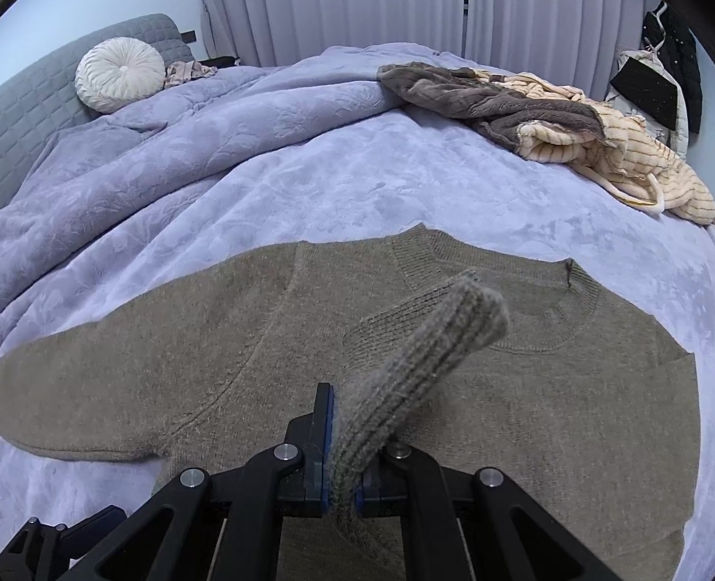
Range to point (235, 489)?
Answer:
Roughly 6 cm
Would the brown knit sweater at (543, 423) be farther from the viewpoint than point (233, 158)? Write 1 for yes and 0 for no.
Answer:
0
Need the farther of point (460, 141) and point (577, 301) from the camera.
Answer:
Point (460, 141)
